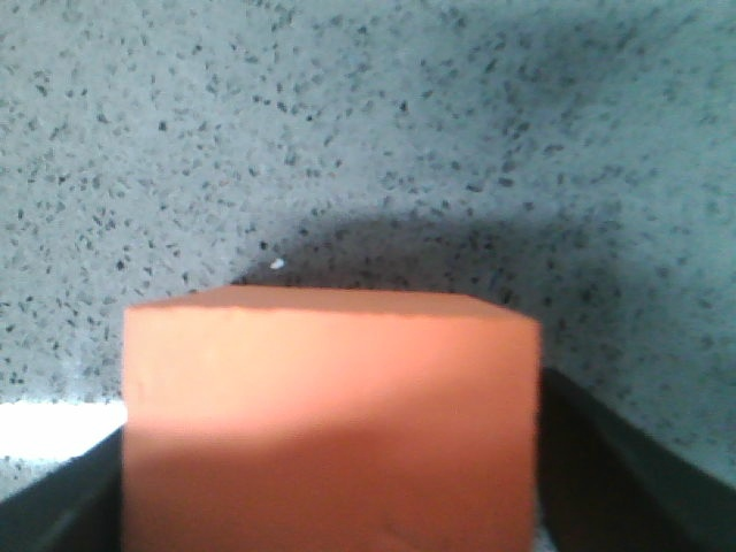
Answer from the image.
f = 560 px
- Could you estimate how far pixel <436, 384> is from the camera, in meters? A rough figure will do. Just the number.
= 0.08
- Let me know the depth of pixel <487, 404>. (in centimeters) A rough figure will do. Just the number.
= 8
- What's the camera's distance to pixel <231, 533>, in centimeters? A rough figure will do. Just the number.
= 8
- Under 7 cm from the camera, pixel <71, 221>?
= No.
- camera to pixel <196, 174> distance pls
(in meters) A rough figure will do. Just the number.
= 0.14
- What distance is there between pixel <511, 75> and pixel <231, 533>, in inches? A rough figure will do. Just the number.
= 5
